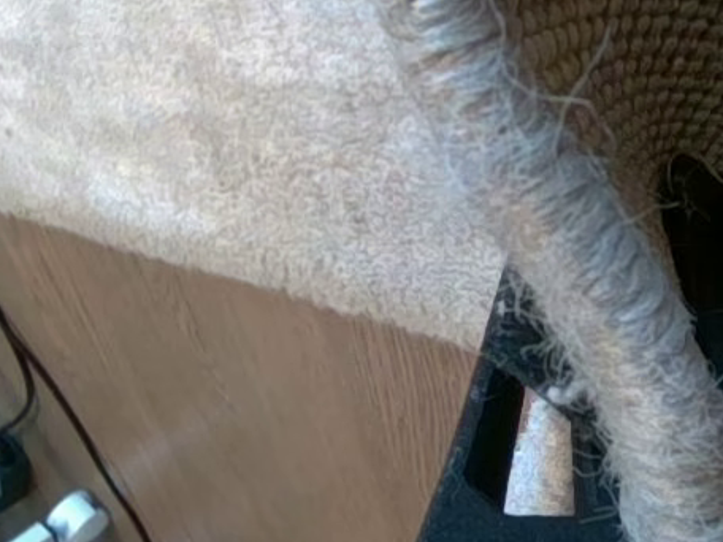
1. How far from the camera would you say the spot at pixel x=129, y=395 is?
81.2 centimeters.
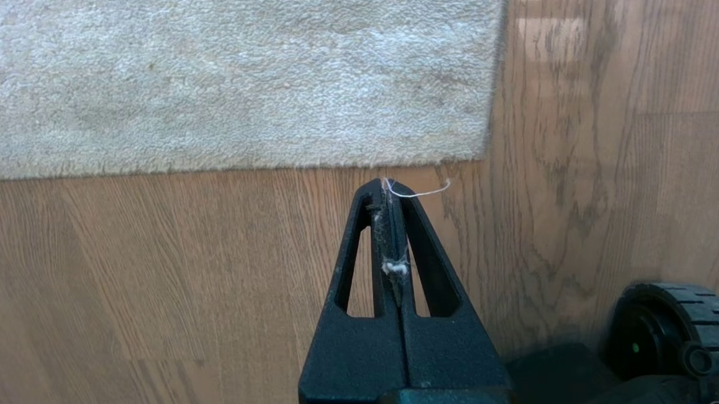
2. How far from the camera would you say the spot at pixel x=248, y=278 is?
50.9 centimeters.
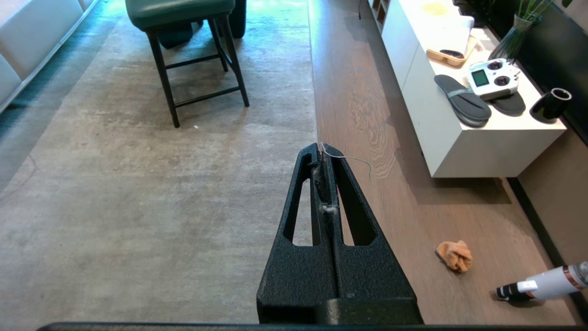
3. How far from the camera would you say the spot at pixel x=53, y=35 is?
178.7 centimeters.
